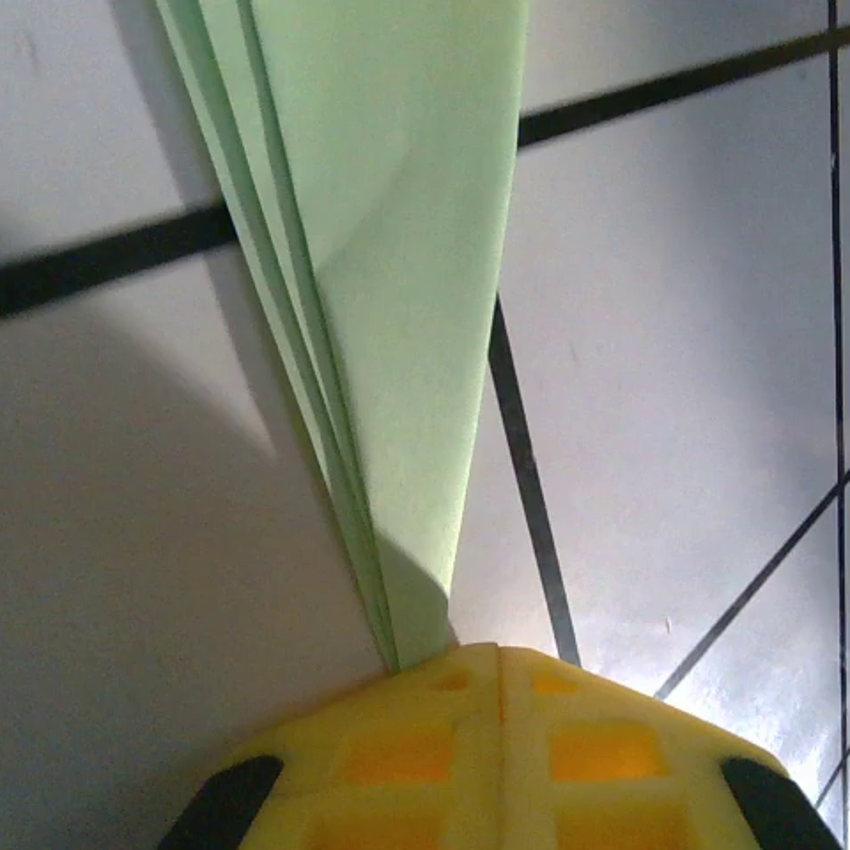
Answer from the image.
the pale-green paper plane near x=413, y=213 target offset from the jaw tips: Left by 0 inches, up by 2 inches and forward by 0 inches.
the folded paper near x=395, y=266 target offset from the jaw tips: Left by 0 inches, up by 2 inches and forward by 0 inches.
